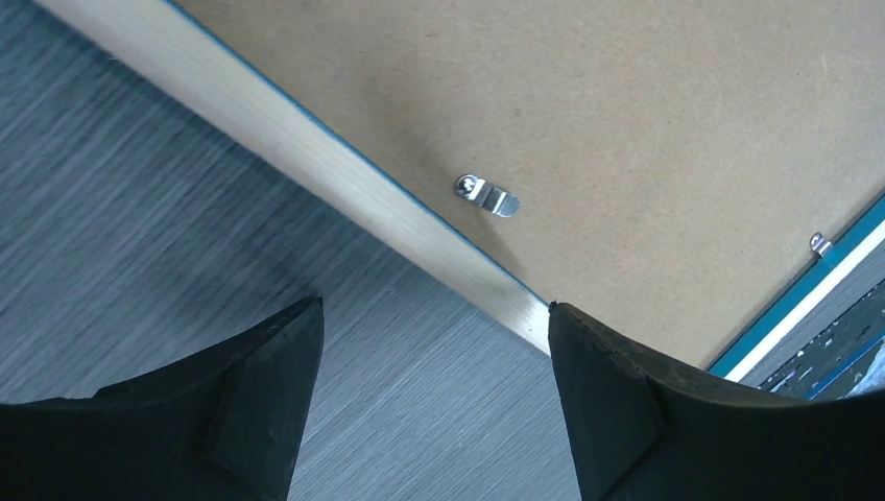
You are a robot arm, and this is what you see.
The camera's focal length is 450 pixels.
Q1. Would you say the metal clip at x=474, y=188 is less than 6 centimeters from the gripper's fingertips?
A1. yes

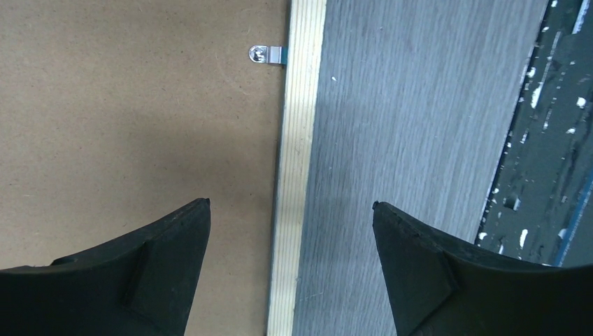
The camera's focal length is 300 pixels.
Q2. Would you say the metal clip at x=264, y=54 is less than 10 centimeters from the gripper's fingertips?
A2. yes

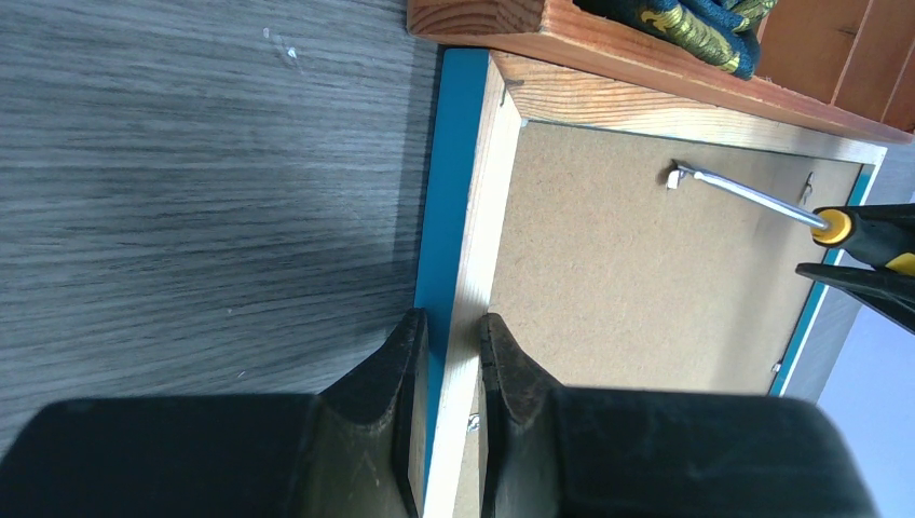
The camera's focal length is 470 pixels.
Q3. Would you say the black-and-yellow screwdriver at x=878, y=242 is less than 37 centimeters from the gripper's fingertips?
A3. yes

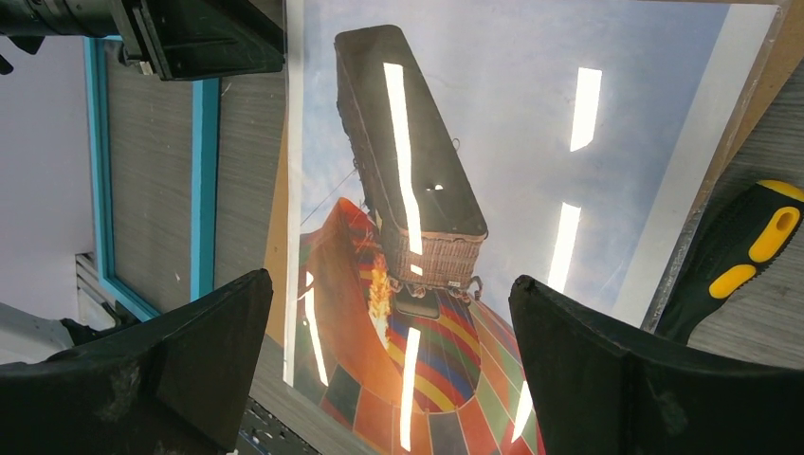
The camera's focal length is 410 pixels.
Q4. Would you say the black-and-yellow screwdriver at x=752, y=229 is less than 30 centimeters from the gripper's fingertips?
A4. yes

